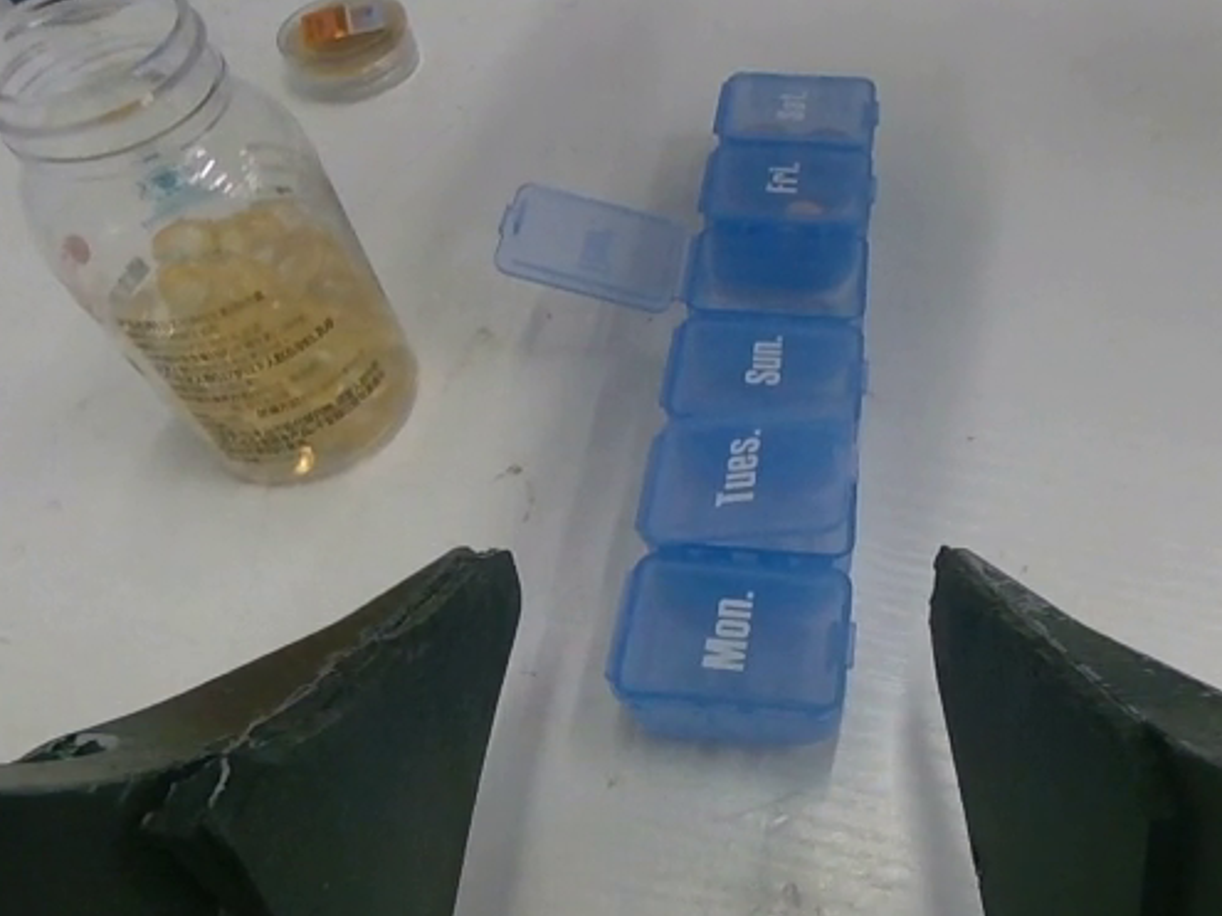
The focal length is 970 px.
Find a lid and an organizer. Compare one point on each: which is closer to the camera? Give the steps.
Lid: pixel (731, 361), depth ≈ 19.8 cm
Organizer: pixel (731, 650), depth ≈ 16.0 cm
Compare the depths: 16.0 < 19.8
Closer: organizer
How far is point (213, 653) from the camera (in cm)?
19.1
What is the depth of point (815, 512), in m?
0.173
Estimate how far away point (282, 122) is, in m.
0.180
